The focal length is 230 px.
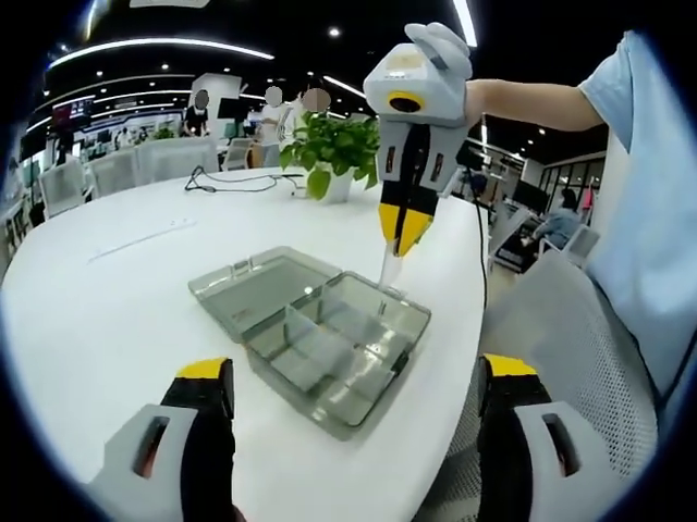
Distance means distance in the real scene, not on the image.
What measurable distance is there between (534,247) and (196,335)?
2896 mm

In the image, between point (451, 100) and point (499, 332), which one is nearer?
point (451, 100)

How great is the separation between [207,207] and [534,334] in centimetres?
72.3

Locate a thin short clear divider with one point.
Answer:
(387, 271)

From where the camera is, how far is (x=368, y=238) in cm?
50.9

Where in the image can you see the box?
(317, 338)

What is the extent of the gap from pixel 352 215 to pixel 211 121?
4370 millimetres

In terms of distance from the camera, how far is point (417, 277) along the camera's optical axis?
39.6cm

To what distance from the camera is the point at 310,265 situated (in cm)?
30.7

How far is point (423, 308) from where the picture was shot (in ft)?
0.792

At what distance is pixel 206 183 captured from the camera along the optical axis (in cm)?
71.3

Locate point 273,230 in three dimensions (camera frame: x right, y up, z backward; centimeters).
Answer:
(-16.8, 6.2, -45.8)

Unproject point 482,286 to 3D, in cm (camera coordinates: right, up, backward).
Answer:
(26.3, -5.5, -41.5)

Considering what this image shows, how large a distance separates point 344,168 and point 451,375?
604 millimetres

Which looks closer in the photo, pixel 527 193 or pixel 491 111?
pixel 491 111

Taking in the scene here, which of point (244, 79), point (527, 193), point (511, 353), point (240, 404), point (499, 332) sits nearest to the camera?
point (240, 404)

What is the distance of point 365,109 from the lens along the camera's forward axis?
4.657 meters

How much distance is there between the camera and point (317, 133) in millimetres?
625

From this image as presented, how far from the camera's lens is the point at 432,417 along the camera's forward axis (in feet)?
0.551
